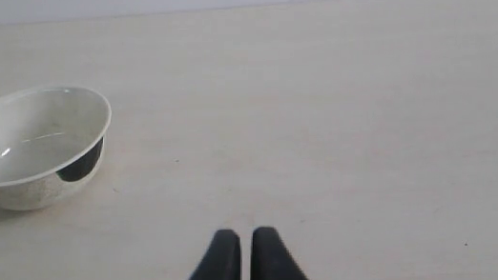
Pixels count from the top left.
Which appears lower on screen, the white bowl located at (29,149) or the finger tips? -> the finger tips
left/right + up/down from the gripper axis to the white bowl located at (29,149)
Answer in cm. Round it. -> 19 cm left and 8 cm down
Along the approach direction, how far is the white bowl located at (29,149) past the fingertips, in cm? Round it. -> ~28 cm
